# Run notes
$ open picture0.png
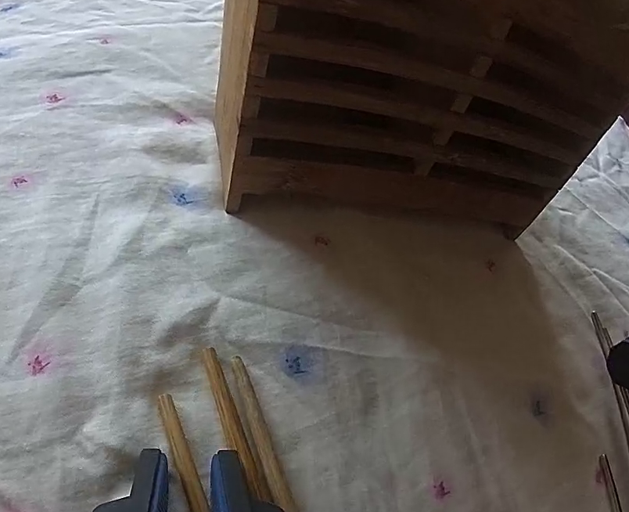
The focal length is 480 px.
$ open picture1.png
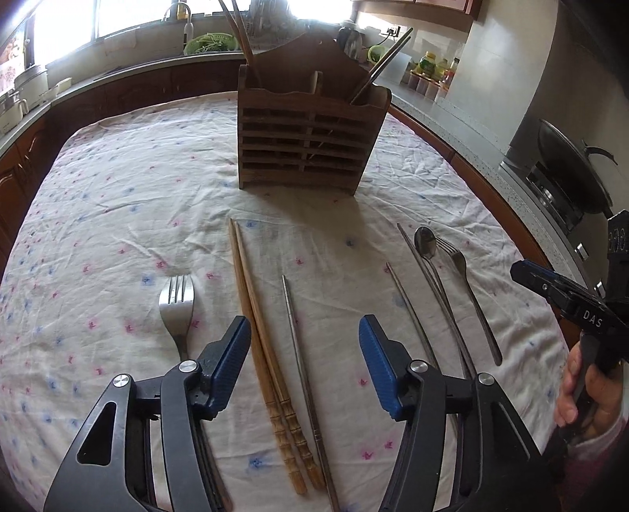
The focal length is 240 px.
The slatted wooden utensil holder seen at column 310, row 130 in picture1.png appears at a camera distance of twenty-two centimetres.
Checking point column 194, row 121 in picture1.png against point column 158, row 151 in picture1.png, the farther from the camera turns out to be point column 194, row 121 in picture1.png.
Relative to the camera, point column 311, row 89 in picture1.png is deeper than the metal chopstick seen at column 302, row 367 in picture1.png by four centimetres.
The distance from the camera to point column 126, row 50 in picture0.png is twenty-two centimetres.
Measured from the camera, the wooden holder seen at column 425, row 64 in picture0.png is fourteen centimetres away.
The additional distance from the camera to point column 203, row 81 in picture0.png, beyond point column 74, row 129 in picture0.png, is four centimetres.
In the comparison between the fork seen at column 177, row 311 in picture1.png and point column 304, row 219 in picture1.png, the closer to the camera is the fork seen at column 177, row 311 in picture1.png.
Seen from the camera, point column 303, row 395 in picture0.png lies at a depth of fourteen centimetres.
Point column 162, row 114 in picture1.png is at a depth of thirty-six centimetres.
